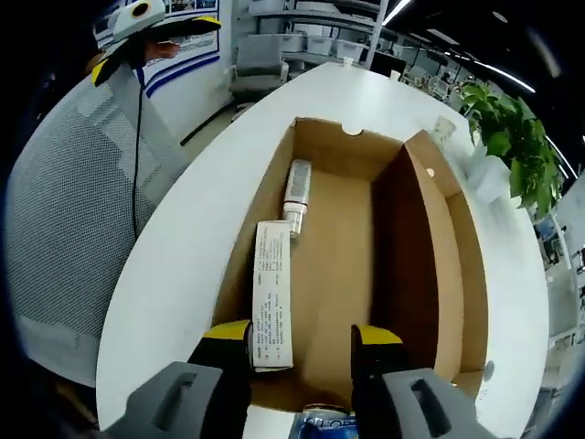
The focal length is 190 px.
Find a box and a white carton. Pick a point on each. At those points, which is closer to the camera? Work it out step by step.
Box: pixel (387, 255), depth ≈ 21.4 cm
White carton: pixel (271, 302), depth ≈ 12.1 cm
Compare the depths: 12.1 < 21.4
Closer: white carton
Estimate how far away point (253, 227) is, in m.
0.150
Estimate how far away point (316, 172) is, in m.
0.284
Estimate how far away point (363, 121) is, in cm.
41.3
